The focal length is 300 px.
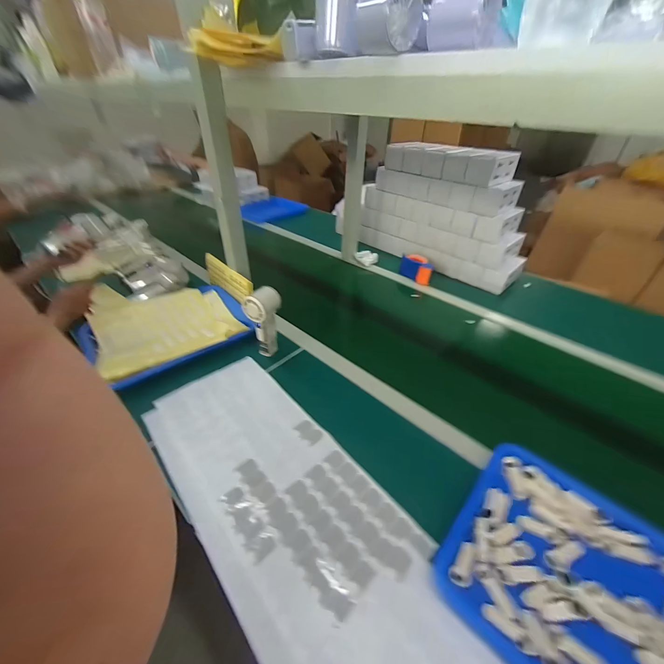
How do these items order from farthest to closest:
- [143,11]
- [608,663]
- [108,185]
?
1. [108,185]
2. [143,11]
3. [608,663]

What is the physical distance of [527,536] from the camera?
0.387m

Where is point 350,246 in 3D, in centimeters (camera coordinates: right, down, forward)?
(6.7, -30.3, 104.9)

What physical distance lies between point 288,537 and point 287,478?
77 millimetres

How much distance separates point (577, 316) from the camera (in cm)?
84.6

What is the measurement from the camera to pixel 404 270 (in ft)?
3.258

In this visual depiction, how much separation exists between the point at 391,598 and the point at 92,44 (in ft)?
4.634

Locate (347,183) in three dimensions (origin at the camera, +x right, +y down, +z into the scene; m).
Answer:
(0.048, -0.459, 0.919)

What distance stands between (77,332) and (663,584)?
3.351 ft

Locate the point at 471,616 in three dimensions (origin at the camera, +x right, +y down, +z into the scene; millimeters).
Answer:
(156, 318, 332)

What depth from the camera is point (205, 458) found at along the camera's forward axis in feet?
1.484

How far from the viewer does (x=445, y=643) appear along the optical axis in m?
0.319

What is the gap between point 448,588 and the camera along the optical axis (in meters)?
0.348

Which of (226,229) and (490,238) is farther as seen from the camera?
(490,238)

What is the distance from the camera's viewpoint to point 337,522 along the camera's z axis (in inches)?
15.94

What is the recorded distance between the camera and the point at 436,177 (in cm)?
89.8

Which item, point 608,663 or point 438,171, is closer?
point 608,663

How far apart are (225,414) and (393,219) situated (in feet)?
2.821

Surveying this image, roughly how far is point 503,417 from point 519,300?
461 millimetres

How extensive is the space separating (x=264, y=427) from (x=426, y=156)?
886mm

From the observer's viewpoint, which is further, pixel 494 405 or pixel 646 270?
pixel 646 270

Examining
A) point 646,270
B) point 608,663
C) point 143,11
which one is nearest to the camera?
point 608,663

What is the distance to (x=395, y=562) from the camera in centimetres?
36.8
